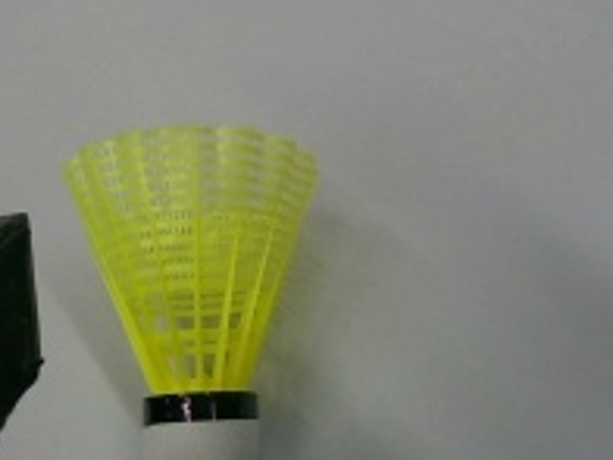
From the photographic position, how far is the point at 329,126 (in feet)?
0.723

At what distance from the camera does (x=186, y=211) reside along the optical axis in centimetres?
15.2

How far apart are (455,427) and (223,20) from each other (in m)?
0.167

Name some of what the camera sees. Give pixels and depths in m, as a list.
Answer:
- shuttlecock (198, 280): 0.151 m

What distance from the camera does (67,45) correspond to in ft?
0.838

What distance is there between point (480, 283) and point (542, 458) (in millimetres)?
46

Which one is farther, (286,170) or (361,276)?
(361,276)

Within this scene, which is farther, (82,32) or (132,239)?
(82,32)

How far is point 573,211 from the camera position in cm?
19.4

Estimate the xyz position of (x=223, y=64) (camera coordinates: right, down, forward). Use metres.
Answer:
(-0.030, -0.060, 0.241)

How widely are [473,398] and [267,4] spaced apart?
163mm

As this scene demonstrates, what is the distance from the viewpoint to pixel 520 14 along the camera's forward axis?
23.7 cm

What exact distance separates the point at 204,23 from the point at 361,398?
0.154m

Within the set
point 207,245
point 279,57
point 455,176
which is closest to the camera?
point 207,245

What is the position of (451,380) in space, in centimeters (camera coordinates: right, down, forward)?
(3.6, 3.7, 17.3)

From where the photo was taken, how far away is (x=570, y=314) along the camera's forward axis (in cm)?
17.8

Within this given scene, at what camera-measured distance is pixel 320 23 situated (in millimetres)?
246

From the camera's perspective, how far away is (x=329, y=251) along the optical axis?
196mm
